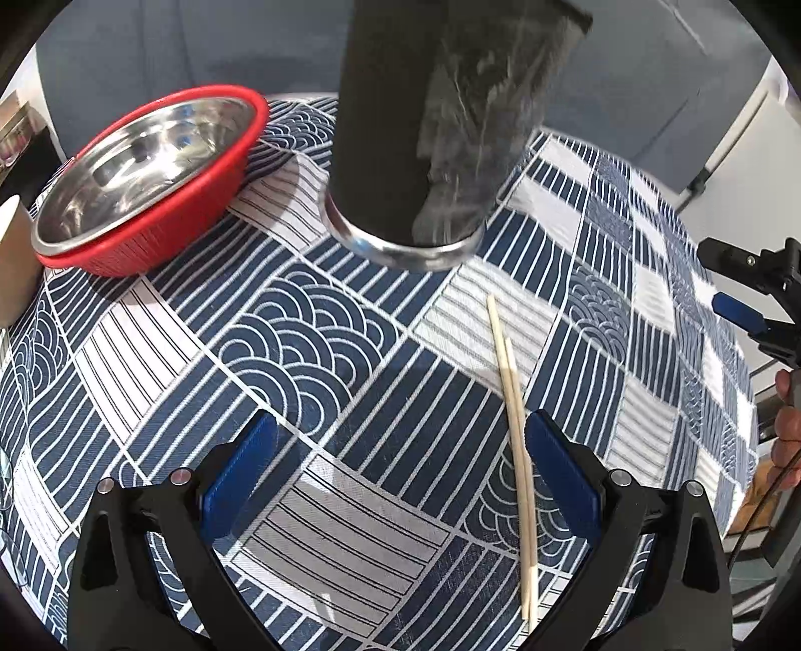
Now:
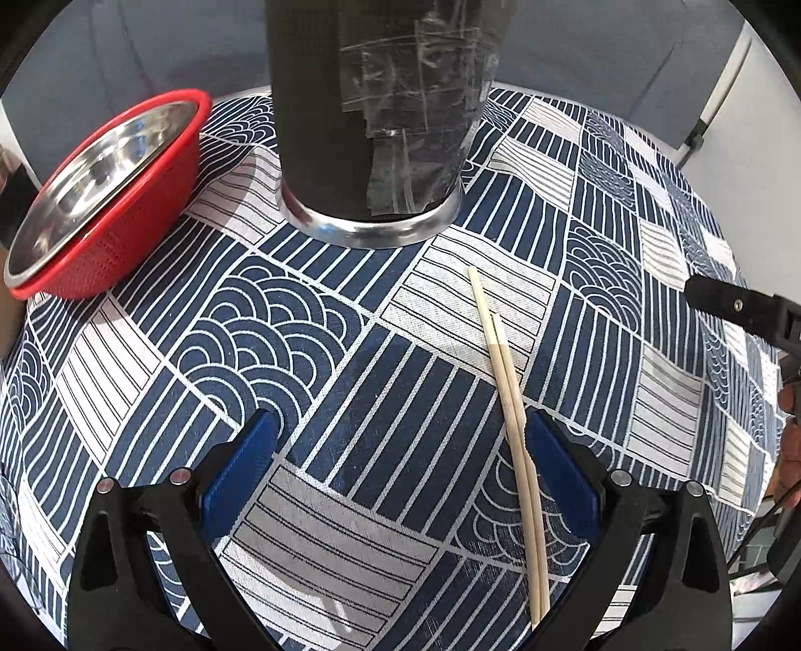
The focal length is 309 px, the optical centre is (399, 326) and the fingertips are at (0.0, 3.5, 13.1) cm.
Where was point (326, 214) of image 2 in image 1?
[370, 234]
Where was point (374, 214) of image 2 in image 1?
[416, 241]
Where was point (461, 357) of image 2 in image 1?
[477, 372]
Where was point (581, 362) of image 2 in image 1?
[573, 385]
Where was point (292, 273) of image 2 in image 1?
[336, 284]
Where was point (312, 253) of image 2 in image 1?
[353, 267]
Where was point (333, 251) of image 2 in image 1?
[372, 268]
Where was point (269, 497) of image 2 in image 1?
[305, 482]
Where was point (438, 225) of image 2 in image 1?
[463, 255]
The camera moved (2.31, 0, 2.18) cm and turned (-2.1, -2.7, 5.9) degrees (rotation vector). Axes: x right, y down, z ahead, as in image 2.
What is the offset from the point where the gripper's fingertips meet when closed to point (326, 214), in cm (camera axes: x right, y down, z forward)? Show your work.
Same point in image 1: (370, 234)
Lens distortion: too large to triangulate
Depth ≈ 14.5 cm
Right of the camera ≈ -3.7 cm
Down from the camera ≈ -5.6 cm
From the fingertips = (right, down, depth) - fingertips = (-3.7, -5.6, 14.5) - (0.0, 3.5, 13.1) = (-3.7, -9.1, 1.4) cm
Between the fingers? no
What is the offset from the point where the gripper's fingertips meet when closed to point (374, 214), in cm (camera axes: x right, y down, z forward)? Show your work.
Same point in image 1: (416, 241)
Lens distortion: small
With the camera's turn undone = (416, 241) rotated by (2.1, 2.7, -5.9) degrees = (421, 226)
Disparity in x = 421 - 374 = 47 px
Pixels from centre = 421 - 399 = 22 px
Depth = (focal length * move right - pixels from centre * move ahead) / disparity = (309 * 2.31 - 22 * 2.18) / 47 = (713.79 - 47.96) / 47 = 665.83 / 47 = 14.2 cm
Right of the camera ≈ -1.2 cm
Down from the camera ≈ -5.4 cm
From the fingertips = (right, down, depth) - fingertips = (-1.2, -5.4, 14.2) - (0.0, 3.5, 13.1) = (-1.2, -8.9, 1.1) cm
Between the fingers? no
